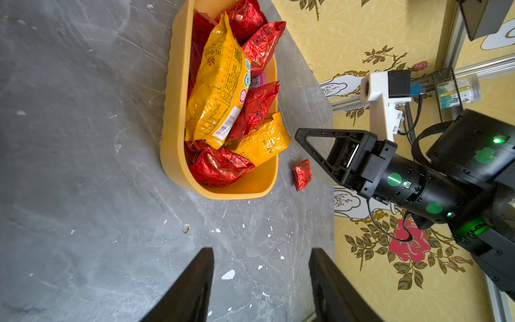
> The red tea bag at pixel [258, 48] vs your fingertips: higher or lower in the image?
Higher.
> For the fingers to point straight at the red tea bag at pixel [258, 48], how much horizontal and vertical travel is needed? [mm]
0 mm to the left, 100 mm up.
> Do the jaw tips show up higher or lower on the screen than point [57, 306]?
Higher.
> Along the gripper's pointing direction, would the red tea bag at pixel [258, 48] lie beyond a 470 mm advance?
No.
